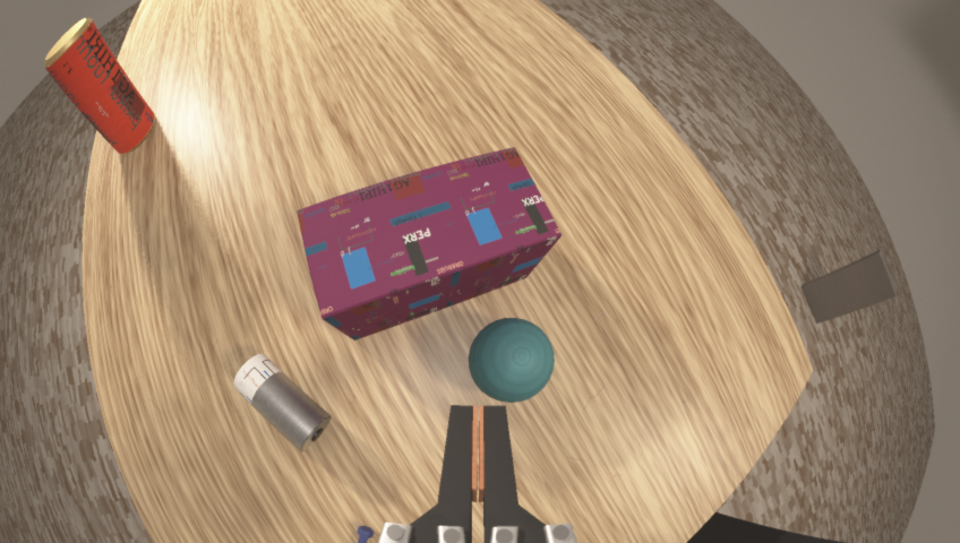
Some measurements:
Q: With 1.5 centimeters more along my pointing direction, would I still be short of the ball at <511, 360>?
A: yes
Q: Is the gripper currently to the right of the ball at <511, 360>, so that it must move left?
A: no
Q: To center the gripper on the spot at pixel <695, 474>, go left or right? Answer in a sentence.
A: To reach the spot at pixel <695, 474>, the hand has to go right.
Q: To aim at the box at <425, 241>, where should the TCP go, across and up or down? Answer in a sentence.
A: In the wrist camera view, aligning the jaws with the box at <425, 241> takes a move of 2.1 centimeters to the left and 4.3 centimeters up.
